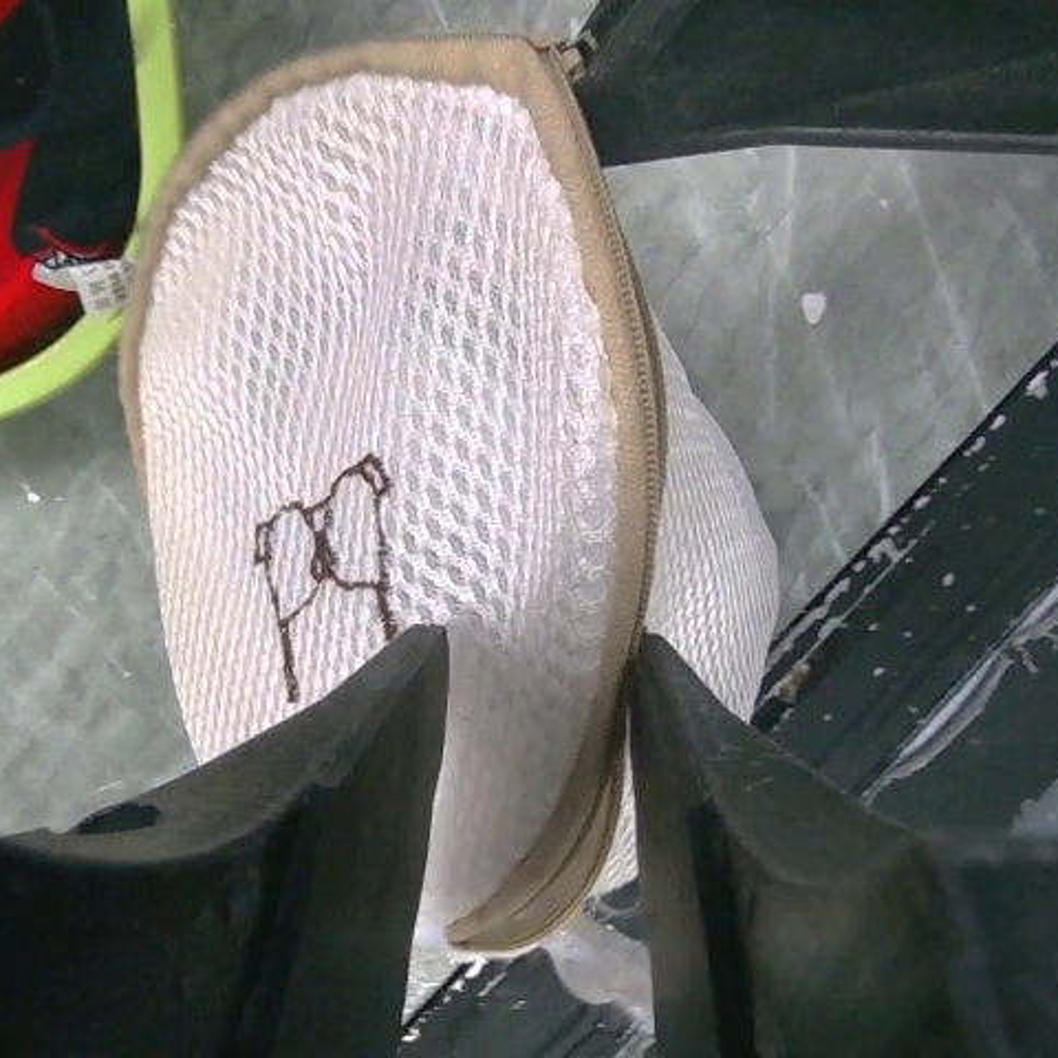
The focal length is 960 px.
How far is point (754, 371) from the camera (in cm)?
32.2
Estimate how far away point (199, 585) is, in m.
0.180
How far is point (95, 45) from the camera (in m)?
0.218
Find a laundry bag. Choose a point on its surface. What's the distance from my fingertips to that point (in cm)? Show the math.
Where the fingertips would meet: at (538, 647), depth ≈ 14.9 cm
Laundry bag: at (433, 450), depth ≈ 14.7 cm
Ahead = object depth − fingertip depth = 14.7 − 14.9 = -0.2 cm
Right of the fingertips ≈ -1.6 cm
Down from the fingertips ≈ -3.0 cm
Total distance = √(ahead² + right² + down²) = √((-0.2)² + (-1.6)² + (-3.0)²) = 3.4 cm
